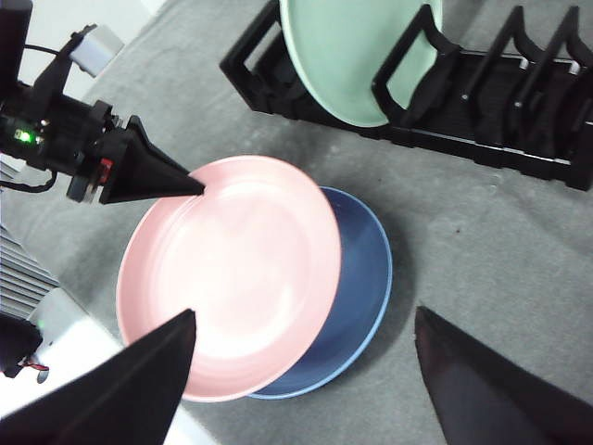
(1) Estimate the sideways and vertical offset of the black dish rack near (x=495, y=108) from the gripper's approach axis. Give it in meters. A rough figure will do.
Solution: The alignment correction needed for the black dish rack near (x=495, y=108) in the gripper's frame is 0.18 meters to the right and 0.03 meters up.
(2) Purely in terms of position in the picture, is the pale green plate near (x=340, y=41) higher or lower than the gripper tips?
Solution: The pale green plate near (x=340, y=41) is higher in the picture.
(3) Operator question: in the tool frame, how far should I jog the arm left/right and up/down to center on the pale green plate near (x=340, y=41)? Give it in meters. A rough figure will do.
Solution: You'd move 0.03 meters to the right and 0.09 meters up.
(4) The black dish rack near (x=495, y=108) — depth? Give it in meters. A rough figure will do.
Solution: It's about 0.39 meters away.
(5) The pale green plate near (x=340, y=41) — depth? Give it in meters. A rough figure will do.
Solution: It's about 0.39 meters away.
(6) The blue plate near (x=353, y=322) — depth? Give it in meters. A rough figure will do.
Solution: It's about 0.34 meters away.
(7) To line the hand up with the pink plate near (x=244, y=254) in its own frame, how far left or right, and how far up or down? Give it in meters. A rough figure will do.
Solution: In the gripper's frame, pointing the fingers straight at the pink plate near (x=244, y=254) calls for a shift of 0.05 meters to the left and 0.08 meters down.
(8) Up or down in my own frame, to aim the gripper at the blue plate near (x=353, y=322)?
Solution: In the gripper's own frame, the vertical direction toward the blue plate near (x=353, y=322) is down.
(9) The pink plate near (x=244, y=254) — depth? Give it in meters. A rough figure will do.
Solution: It's about 0.36 meters away.
